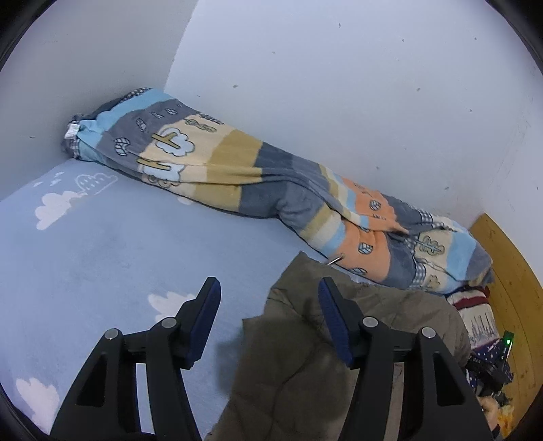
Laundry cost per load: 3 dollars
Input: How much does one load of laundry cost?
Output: One load of laundry costs 3 dollars.
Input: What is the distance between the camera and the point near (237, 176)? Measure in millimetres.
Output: 473 mm
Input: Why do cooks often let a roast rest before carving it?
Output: Resting helps the meat hold on to its juices when it is cut.
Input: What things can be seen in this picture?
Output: A bed with a cloud-patterned blue sheet, a bunched-up patterned blanket, a brownish padded garment, some patterned fabric, part of a wooden headboard or panel, and black gripper fingers.
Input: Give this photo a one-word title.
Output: Bedding
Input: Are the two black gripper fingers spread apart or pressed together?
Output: Spread apart
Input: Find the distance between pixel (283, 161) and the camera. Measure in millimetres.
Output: 586 mm
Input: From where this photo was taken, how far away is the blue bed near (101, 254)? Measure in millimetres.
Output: 279 mm
